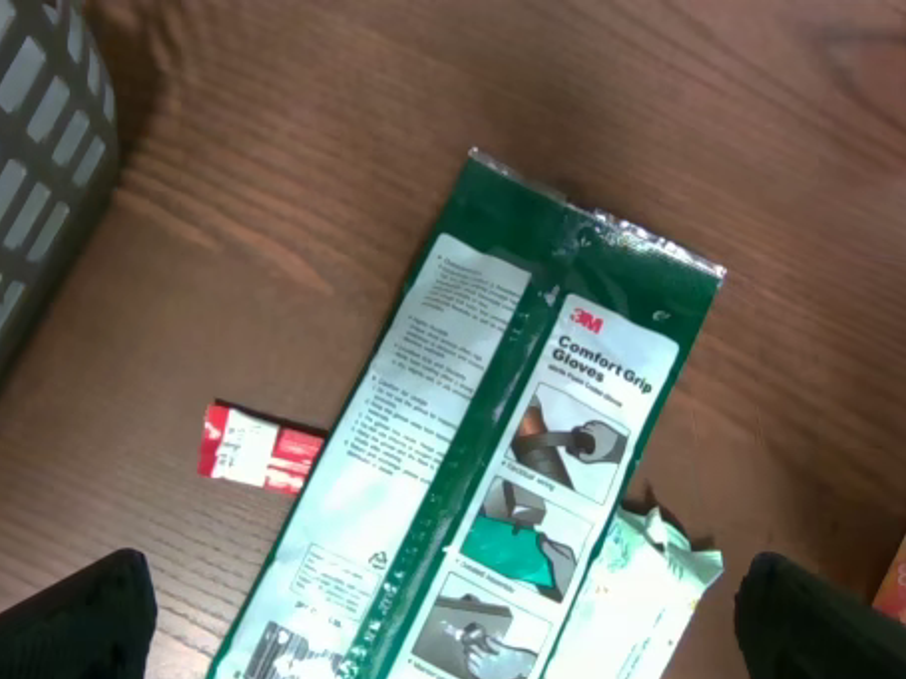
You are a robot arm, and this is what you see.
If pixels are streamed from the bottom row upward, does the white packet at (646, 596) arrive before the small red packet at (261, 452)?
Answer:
Yes
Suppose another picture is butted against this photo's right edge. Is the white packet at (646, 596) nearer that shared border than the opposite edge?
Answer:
Yes
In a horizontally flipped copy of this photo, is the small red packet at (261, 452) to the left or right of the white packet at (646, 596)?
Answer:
Right
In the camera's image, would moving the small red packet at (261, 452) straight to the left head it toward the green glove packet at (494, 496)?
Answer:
No
